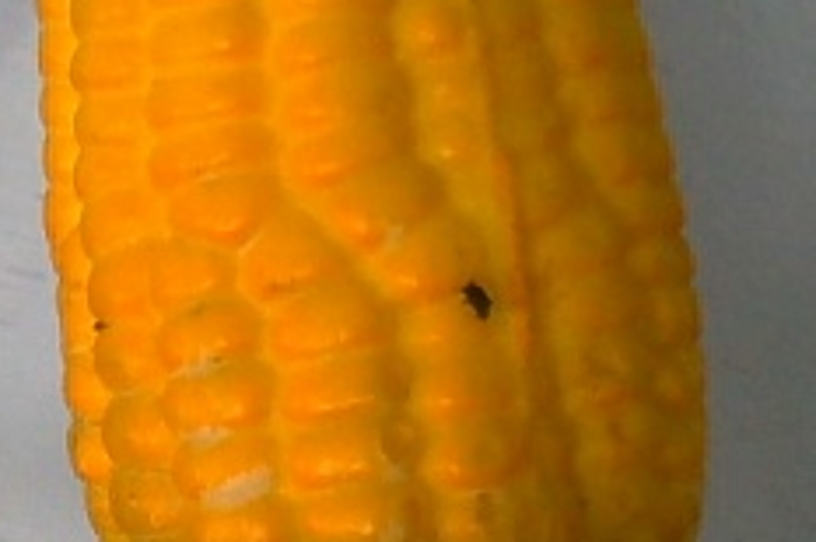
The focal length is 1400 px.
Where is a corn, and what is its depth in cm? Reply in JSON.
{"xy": [369, 215], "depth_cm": 8.6}
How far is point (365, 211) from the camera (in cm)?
8.6
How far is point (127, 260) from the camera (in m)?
0.09
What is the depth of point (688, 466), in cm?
9.2
